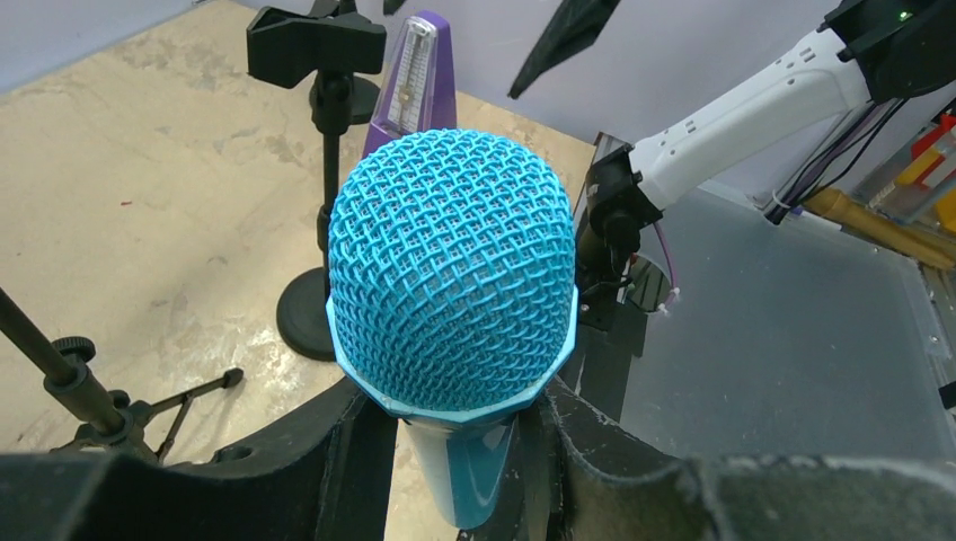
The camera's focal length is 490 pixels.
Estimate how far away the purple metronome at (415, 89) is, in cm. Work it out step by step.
Real size ~ 8.9 cm
Edges: (383, 79), (454, 101)
Apparent size = sqrt((454 - 383)**2 + (101 - 79)**2) = 74 px
Distance = focal length * real size / apparent size = 490 * 8.9 / 74 = 58.9 cm
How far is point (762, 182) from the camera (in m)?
0.77
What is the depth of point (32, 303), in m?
0.44
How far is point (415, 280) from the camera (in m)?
0.07
